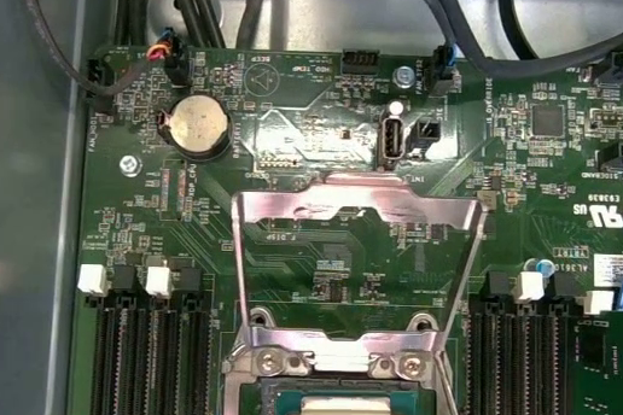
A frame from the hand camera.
object width the chip at [547, 116]: 0.012 metres.
viewer distance to the circuit board at [518, 146]: 0.169 metres.
